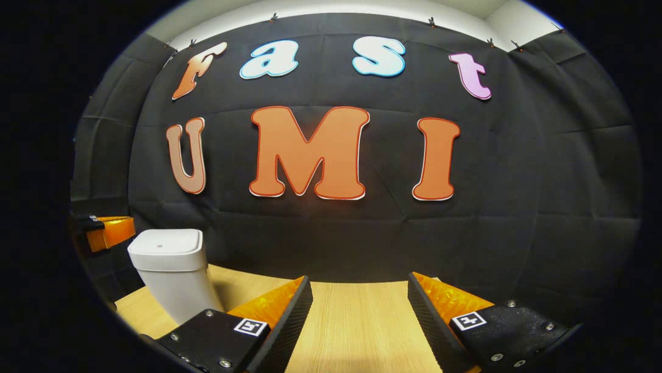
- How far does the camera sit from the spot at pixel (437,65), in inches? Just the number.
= 23.5
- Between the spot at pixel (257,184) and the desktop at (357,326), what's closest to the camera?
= desktop at (357,326)
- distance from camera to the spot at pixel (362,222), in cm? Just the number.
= 68.5
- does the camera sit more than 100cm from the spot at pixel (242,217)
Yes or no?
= No
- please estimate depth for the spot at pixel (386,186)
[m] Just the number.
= 0.667
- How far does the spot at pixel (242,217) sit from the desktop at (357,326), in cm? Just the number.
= 57.4
